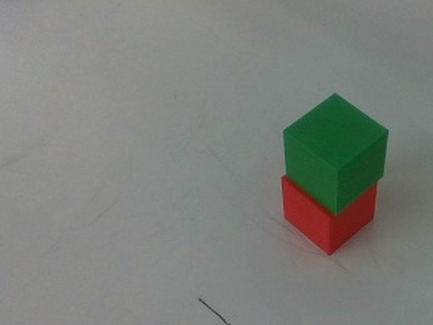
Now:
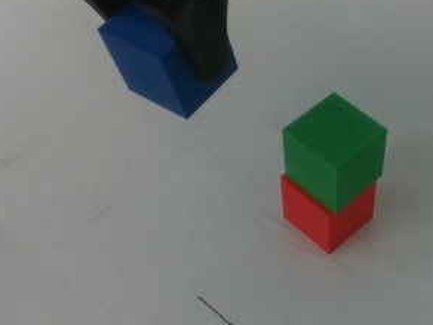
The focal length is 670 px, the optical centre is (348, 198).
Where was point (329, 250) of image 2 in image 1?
[330, 251]
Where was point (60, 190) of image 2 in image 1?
[60, 191]
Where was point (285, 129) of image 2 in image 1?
[286, 130]
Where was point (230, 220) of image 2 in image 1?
[231, 221]
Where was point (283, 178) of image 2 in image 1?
[284, 179]
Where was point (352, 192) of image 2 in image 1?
[352, 193]
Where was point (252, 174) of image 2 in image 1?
[253, 175]
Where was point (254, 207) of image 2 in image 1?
[254, 208]
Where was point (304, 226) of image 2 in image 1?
[305, 227]
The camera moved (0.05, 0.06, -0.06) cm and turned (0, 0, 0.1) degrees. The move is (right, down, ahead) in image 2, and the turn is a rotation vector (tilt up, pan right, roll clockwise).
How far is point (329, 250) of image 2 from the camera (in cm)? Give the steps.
In image 1: (330, 251)
Lens distortion: small
Corrected for the turn = (330, 251) rotated by (0, 0, -0.1) degrees = (330, 251)
Parallax in x = 330 - 329 = 1 px, too small to triangulate
Depth ~ 50.3 cm
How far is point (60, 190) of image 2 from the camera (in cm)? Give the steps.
In image 1: (60, 191)
Lens distortion: small
Corrected for the turn = (60, 191) rotated by (0, 0, -0.1) degrees = (60, 192)
Parallax in y = 192 - 190 = 2 px, too small to triangulate
Depth ~ 53.0 cm
